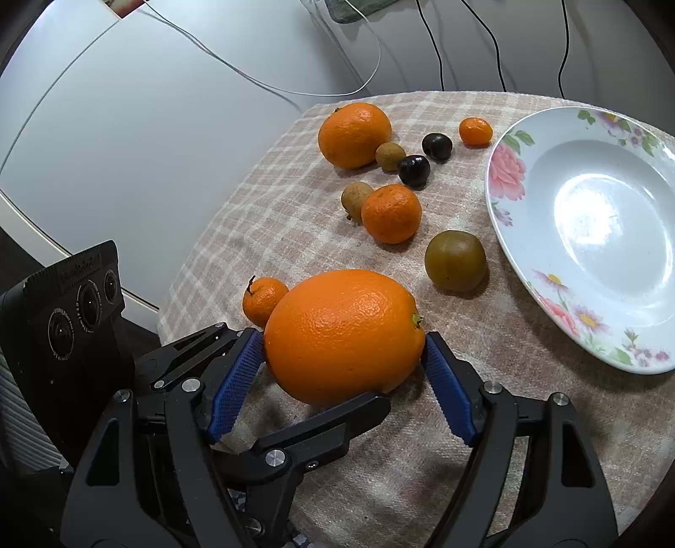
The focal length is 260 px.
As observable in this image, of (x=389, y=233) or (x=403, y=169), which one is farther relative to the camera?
(x=403, y=169)

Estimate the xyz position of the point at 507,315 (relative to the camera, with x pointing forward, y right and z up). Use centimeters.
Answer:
(11.0, 8.5, -2.5)

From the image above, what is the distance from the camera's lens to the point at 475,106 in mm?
203

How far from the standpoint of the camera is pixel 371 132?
20.4cm

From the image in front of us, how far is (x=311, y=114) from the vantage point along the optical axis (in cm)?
39.0

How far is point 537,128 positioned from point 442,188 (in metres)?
0.089

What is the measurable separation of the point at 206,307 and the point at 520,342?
27.6cm

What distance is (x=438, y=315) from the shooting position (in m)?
0.130

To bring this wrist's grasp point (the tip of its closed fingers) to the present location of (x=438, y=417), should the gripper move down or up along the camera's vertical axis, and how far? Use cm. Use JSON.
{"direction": "down", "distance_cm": 3.6}

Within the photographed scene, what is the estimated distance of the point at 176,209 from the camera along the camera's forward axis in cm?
33.7

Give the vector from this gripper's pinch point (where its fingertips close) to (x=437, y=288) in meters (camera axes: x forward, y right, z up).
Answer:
(0.010, 0.054, 0.024)

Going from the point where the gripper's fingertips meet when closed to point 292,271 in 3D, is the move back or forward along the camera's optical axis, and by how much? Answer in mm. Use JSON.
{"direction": "forward", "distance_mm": 79}

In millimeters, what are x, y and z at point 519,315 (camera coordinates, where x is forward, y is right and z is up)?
(107, 91, -25)

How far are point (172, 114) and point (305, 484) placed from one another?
455 millimetres

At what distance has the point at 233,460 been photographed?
64 millimetres

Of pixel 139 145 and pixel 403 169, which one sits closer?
pixel 403 169

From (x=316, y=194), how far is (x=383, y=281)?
0.555 ft

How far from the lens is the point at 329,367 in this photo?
0.091m

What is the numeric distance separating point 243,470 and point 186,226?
384mm

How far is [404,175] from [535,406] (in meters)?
0.172

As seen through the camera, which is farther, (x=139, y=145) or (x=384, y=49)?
(x=384, y=49)

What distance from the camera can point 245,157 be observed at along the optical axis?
388 millimetres

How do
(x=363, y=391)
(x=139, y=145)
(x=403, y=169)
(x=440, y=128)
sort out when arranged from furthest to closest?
1. (x=139, y=145)
2. (x=440, y=128)
3. (x=403, y=169)
4. (x=363, y=391)

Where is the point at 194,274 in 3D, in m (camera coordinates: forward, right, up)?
(0.307, -0.192, -0.011)

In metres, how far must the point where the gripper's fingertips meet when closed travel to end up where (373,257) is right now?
0.065

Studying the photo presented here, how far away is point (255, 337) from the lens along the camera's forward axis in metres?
0.106

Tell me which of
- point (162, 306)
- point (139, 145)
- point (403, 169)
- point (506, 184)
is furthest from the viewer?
point (162, 306)
